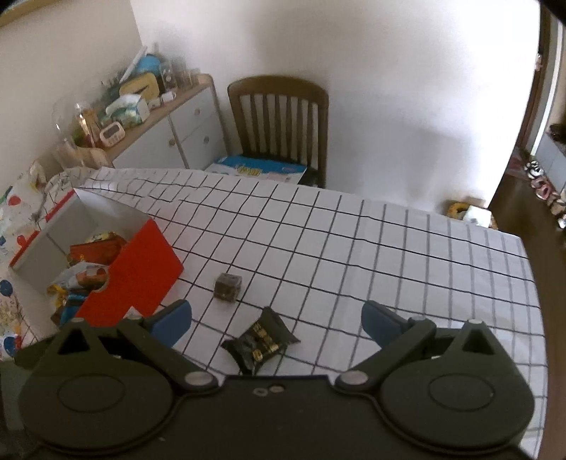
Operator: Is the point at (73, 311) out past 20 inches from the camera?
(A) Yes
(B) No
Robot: B
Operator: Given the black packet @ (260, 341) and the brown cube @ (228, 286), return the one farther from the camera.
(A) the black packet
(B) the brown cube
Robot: B
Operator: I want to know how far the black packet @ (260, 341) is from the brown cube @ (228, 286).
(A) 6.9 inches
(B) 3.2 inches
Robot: B
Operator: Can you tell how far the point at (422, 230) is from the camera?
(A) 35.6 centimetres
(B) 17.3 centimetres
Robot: A
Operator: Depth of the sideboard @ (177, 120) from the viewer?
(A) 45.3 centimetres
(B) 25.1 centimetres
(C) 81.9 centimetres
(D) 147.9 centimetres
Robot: C
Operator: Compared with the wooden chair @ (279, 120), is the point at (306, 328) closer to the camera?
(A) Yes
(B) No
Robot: A
